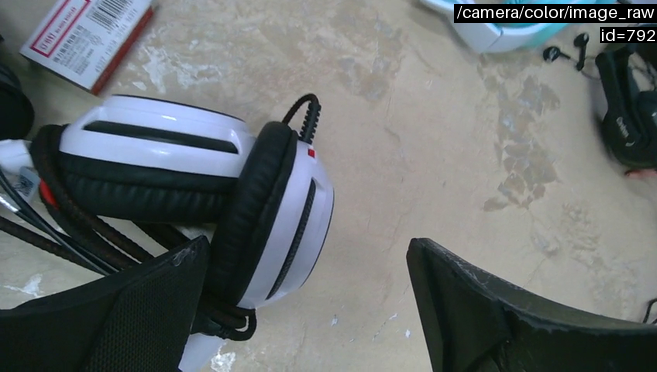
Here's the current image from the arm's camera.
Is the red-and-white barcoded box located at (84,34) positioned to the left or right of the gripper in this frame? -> left
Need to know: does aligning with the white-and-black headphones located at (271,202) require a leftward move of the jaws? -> yes
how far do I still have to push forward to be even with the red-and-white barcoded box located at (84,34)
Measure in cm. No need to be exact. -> 12 cm
